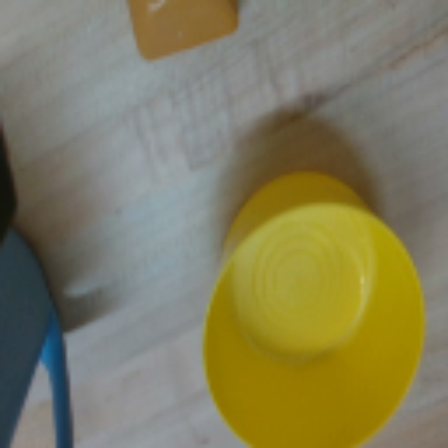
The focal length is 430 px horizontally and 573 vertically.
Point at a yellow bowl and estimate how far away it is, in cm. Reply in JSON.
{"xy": [313, 337], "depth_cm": 26.4}
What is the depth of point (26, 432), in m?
0.29
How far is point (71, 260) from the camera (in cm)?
25.0
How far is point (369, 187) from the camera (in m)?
0.23
